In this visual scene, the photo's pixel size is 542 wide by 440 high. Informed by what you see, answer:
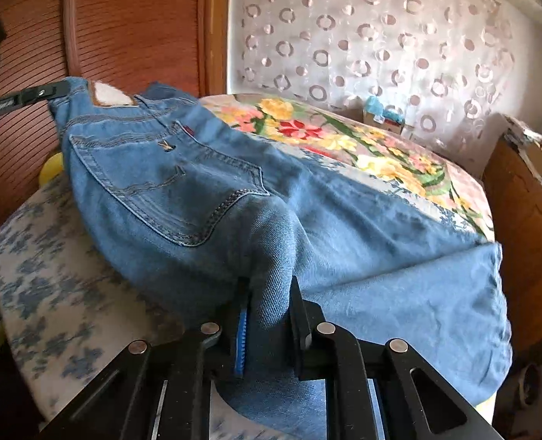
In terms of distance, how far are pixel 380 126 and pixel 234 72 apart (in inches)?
54.71

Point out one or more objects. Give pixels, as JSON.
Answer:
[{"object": "jeans", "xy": [365, 254]}, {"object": "back pocket", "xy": [176, 193]}]

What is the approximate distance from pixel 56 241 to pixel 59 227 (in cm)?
2.7

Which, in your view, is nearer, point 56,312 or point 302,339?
point 302,339

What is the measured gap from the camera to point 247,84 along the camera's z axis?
201.5cm

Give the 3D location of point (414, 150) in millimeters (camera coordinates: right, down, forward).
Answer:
(749, -368, 1091)

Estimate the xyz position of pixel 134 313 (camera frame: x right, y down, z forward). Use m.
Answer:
(-0.108, 0.073, 0.162)

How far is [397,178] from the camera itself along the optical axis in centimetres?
83.8

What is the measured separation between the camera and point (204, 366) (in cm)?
6.3

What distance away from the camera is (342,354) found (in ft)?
0.213

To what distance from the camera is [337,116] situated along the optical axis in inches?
48.36

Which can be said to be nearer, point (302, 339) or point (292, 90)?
point (302, 339)

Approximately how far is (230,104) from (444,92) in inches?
61.08

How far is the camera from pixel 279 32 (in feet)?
5.191

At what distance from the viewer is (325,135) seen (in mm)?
1011

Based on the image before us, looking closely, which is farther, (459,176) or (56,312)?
(459,176)

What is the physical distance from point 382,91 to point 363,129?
77.5 centimetres

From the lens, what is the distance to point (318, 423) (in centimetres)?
9.2
